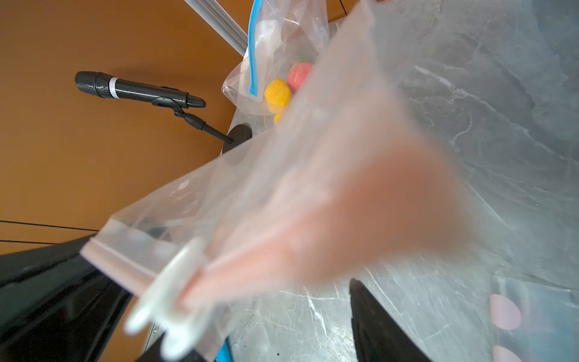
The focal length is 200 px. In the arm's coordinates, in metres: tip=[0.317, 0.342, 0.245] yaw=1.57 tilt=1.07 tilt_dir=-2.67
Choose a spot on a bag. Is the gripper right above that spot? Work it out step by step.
Bag: at (288, 32)
Going straight down, the gripper lands at: (400, 283)
Offset right in the picture ≈ -0.050 m
Offset up in the picture ≈ 0.318 m
Picture right, in the arm's axes = (cos(yaw), sin(yaw)) = (cos(1.57), sin(1.57)) = (0.001, 1.000)
Picture up, in the arm's axes = (-sin(yaw), cos(yaw)) = (-1.000, 0.001)
Move = offset right · picture right + offset up · picture up = -0.050 · (0.001, 1.000) + 0.318 · (-1.000, 0.001) = (-0.318, -0.050) m
New position = tip + move = (0.317, 0.342) + (-0.318, -0.050) = (-0.001, 0.292) m
Length of the move = √((-0.318)² + (-0.050)²) = 0.322 m
Lined up (within 0.02 m)? 0.322 ≥ 0.02, so no
